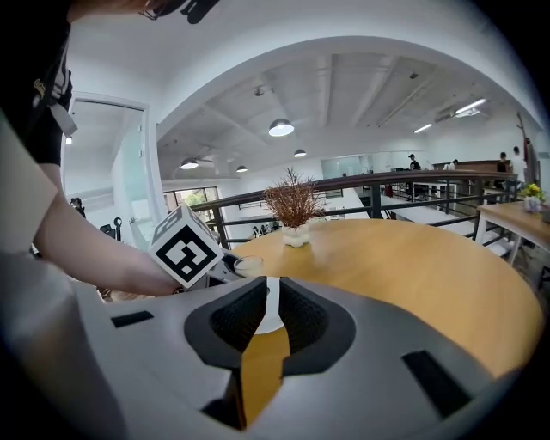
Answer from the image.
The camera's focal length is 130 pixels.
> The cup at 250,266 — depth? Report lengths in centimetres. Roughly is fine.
23
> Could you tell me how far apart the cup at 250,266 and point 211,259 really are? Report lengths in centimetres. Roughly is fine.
10
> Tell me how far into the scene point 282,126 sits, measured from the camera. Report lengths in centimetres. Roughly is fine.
222
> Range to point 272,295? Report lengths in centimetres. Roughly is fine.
27
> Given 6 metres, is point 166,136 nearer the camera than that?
yes
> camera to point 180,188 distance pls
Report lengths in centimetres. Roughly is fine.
459
